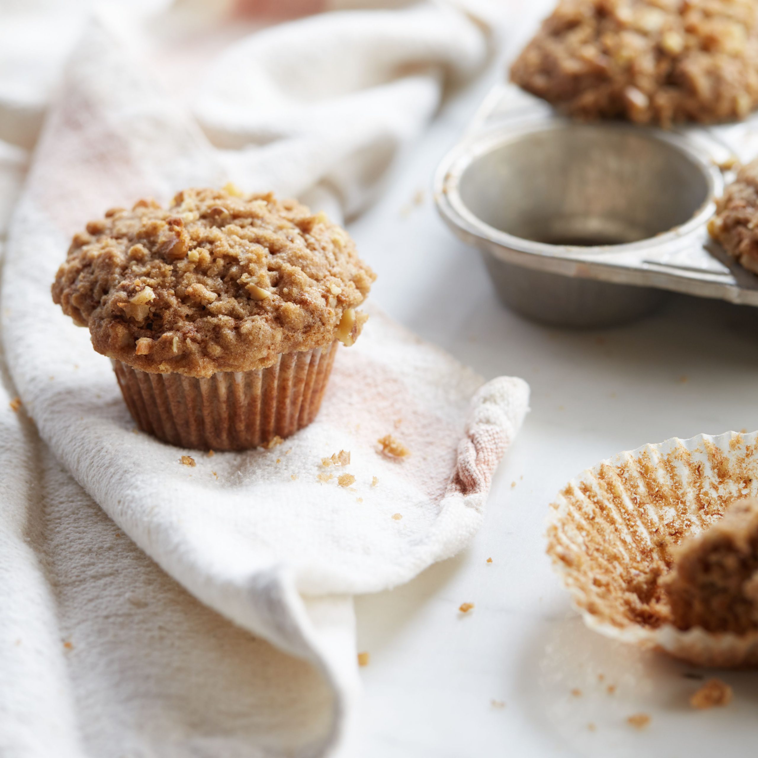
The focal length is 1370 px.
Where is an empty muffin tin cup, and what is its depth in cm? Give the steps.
Position in the image: (574, 211)
Edges: (444, 216), (712, 207)
Apparent size = sqrt((712 - 444)^2 + (216 - 207)^2) = 268 px
Actual size ≈ 8.4 cm
Depth = focal length * actual size / apparent size = 1370 * 8.4 / 268 = 42.9 cm
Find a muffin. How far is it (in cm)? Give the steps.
Position in the image: (216, 311)
Edges: (54, 284), (357, 334)
Apparent size = sqrt((357 - 54)^2 + (334 - 284)^2) = 307 px
Actual size ≈ 7.5 cm
Depth = focal length * actual size / apparent size = 1370 * 7.5 / 307 = 33.5 cm
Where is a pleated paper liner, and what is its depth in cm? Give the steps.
Position in the image: (229, 401)
Edges: (130, 412), (324, 390)
Apparent size = sqrt((324 - 130)^2 + (412 - 390)^2) = 195 px
Actual size ≈ 4.9 cm
Depth = focal length * actual size / apparent size = 1370 * 4.9 / 195 = 34.4 cm
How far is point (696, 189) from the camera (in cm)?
41.0
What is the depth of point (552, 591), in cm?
31.5
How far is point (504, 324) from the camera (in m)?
0.41
